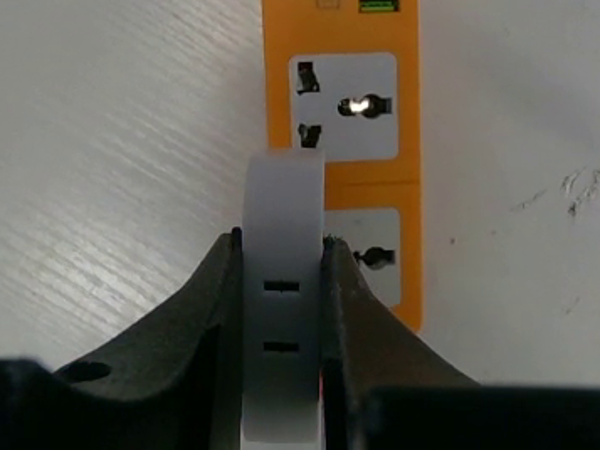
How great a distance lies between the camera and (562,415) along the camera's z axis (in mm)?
34

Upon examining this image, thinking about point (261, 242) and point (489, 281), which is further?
point (489, 281)

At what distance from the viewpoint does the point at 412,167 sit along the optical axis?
0.21 metres

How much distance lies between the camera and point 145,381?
2.87 inches

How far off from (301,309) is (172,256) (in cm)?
11.8

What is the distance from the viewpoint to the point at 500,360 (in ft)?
0.84

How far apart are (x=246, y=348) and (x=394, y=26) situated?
0.11m

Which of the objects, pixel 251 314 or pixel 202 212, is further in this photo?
pixel 202 212

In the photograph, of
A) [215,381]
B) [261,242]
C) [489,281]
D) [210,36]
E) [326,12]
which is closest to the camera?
[215,381]

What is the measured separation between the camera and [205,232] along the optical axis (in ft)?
0.79

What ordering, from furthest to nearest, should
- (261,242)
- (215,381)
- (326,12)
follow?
1. (326,12)
2. (261,242)
3. (215,381)

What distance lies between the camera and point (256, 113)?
23.3cm

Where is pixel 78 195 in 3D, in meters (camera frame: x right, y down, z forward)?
(-0.079, -0.011, 0.236)

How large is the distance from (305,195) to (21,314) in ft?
0.51

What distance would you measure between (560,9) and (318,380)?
6.66 inches

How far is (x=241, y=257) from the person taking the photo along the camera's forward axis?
0.13 m

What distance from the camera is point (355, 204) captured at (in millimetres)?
210

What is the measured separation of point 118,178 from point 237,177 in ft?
0.14

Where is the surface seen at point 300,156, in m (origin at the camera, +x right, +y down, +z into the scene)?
(0.000, -0.014, 0.139)

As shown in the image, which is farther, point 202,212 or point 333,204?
point 202,212

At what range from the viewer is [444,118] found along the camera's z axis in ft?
0.77

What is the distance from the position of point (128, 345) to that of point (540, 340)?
0.21m

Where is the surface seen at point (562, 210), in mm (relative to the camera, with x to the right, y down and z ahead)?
(99, -5, 245)
